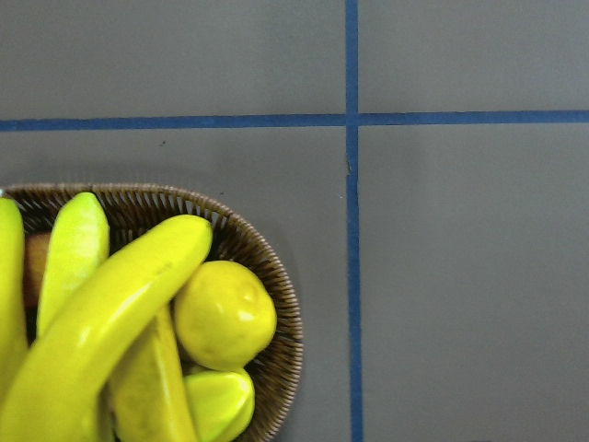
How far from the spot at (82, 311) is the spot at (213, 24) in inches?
9.9 inches
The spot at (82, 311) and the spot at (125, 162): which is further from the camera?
The spot at (125, 162)
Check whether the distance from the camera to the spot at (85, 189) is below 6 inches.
No
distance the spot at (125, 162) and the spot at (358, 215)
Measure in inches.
7.9 inches
